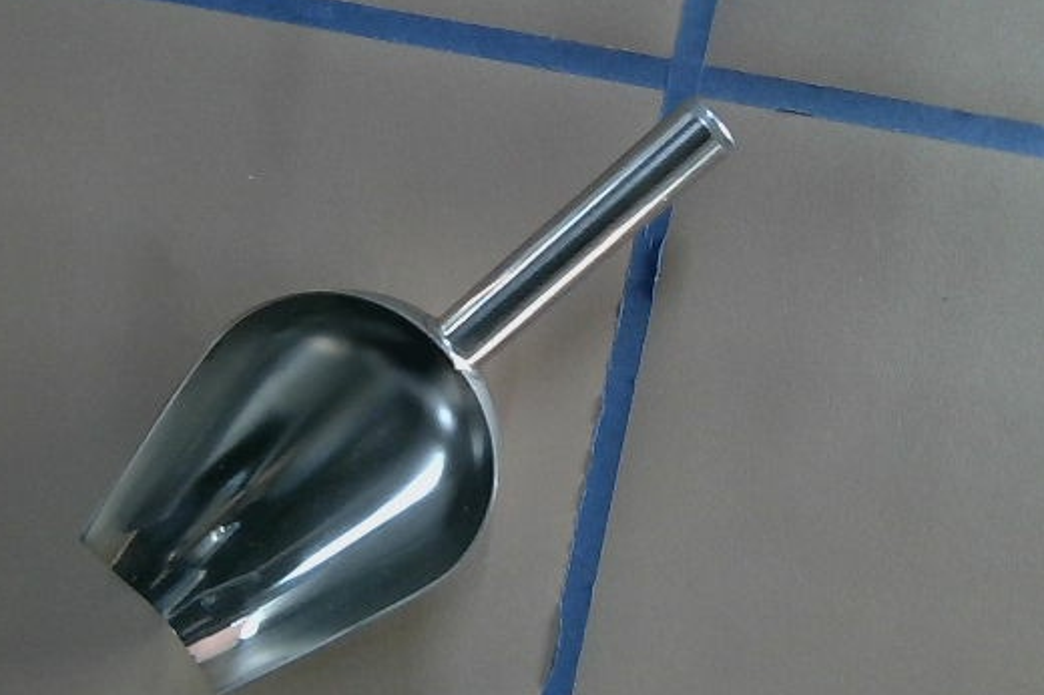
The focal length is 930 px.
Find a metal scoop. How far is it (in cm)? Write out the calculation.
Location: (314, 477)
Edge pixels: (159, 611), (710, 113)
Span in the image = sqrt((710 - 159)^2 + (611 - 113)^2) = 743 px
Physical span ≈ 23.2 cm
Depth = focal length * physical span / span in the image = 930 * 23.2 / 743 = 29.0 cm
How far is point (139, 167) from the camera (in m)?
0.309
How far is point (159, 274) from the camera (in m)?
0.312
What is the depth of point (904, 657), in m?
0.305
